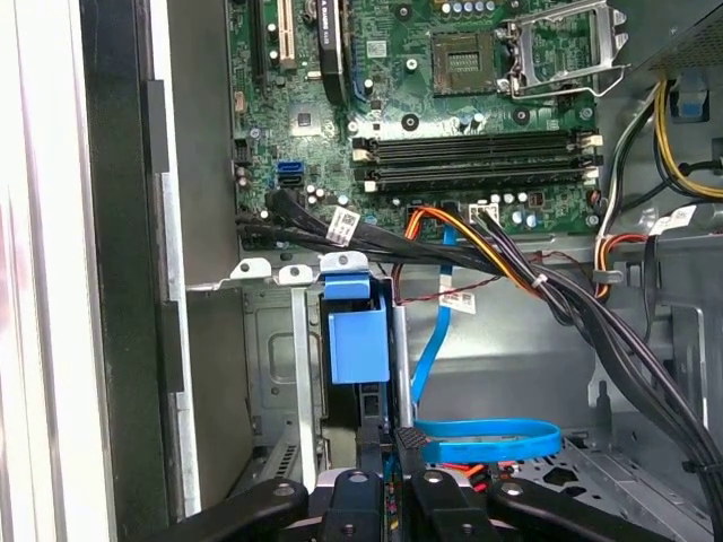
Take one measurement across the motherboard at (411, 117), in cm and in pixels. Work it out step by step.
Actual size: about 24.4 cm
Edge pixels: (234, 117), (594, 117)
Size in pixels = 594 - 234 = 360 px
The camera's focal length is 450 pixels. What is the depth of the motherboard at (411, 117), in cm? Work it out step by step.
Distance from the camera = focal length * actual size / size in pixels = 450 * 24.4 / 360 = 30.5 cm
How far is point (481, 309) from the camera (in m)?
0.32
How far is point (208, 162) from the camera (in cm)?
24.7
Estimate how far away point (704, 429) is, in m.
0.19
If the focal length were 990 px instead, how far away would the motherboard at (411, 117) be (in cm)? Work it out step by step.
Distance from the camera = focal length * actual size / size in pixels = 990 * 24.4 / 360 = 67.1 cm
